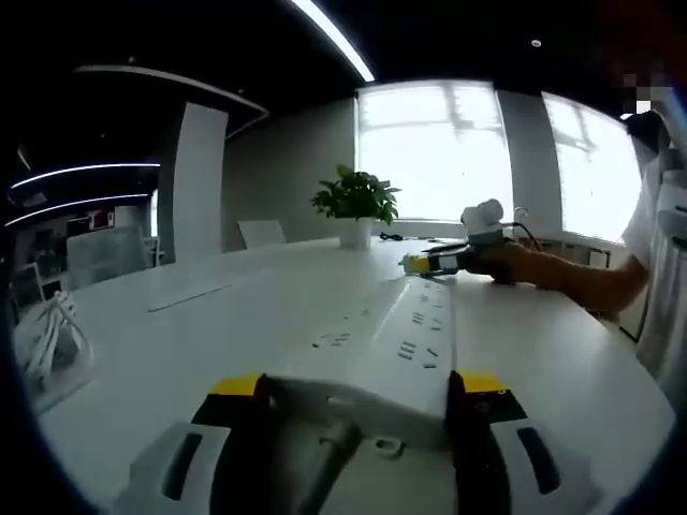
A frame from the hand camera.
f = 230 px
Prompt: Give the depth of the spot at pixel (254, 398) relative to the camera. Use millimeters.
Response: 75 millimeters

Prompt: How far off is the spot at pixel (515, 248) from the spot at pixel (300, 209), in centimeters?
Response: 248.0 centimeters

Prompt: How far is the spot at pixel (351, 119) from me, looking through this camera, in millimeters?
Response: 2162 millimeters

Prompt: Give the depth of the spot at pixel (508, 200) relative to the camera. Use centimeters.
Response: 181.0 centimeters

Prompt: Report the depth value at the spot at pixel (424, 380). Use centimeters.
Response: 9.5 centimeters

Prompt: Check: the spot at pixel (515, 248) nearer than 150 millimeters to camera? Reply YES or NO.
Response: NO

